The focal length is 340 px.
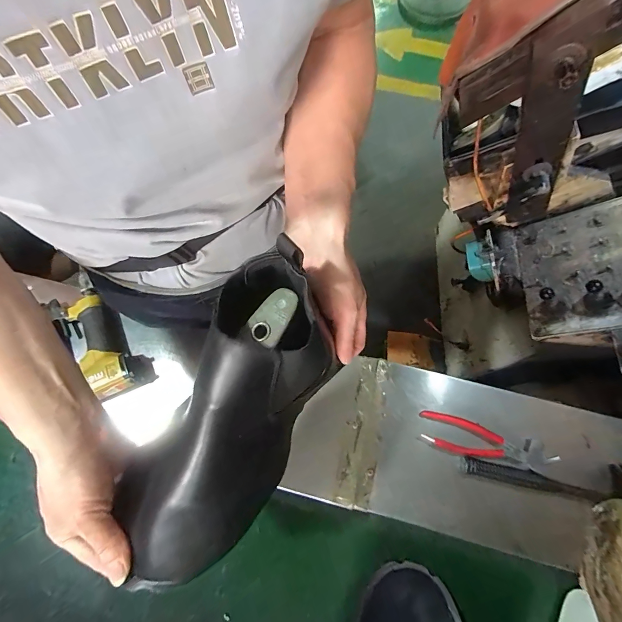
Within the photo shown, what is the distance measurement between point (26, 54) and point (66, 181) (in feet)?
0.227

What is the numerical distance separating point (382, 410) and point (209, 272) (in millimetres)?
344

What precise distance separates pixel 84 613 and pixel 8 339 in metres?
0.443

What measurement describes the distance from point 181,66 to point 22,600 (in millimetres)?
706

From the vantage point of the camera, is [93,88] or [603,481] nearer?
[93,88]

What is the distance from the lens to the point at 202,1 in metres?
0.179

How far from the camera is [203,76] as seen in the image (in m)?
0.205

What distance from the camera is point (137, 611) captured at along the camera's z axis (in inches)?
18.47

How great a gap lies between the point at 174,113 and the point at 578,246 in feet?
2.382

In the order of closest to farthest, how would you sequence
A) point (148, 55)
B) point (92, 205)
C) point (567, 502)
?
1. point (148, 55)
2. point (92, 205)
3. point (567, 502)

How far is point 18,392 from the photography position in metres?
0.276

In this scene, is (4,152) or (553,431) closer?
(4,152)

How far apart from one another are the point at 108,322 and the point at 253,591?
464 millimetres

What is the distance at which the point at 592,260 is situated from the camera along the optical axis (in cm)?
61.7

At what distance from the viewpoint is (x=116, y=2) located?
16.2cm

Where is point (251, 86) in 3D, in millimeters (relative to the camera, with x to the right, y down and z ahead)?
(-39, -146, 223)

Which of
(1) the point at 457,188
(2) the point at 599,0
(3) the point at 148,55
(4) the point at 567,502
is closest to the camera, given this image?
(3) the point at 148,55

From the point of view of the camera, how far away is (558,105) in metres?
0.450

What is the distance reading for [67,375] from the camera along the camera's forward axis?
1.009ft

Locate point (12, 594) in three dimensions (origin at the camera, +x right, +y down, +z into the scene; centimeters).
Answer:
(-42.5, 40.4, 48.6)

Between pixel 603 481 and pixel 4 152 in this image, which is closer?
pixel 4 152

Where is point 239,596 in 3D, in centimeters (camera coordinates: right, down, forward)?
(-9.9, 39.5, 47.3)

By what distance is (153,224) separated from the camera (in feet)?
0.932
